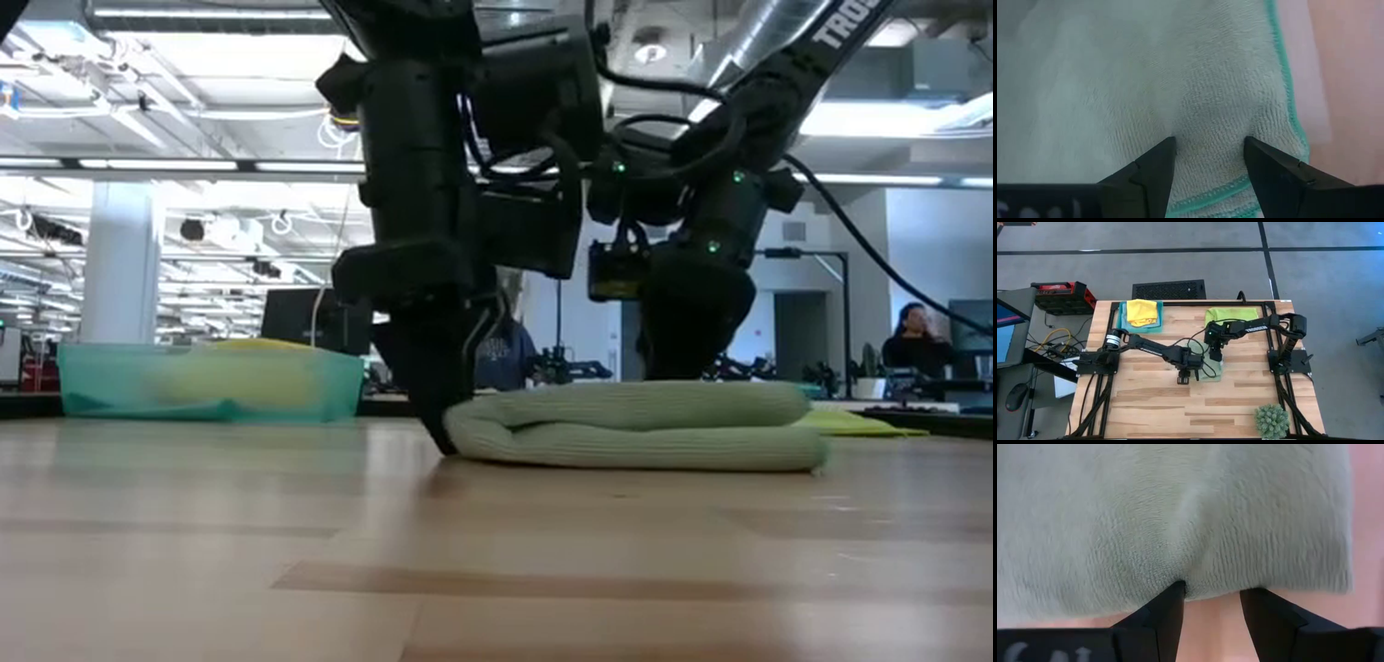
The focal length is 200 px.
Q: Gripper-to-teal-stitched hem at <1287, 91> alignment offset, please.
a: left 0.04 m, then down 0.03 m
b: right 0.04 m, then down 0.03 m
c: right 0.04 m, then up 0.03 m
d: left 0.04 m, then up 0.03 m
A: c
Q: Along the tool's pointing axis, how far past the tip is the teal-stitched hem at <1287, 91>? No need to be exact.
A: 0.01 m
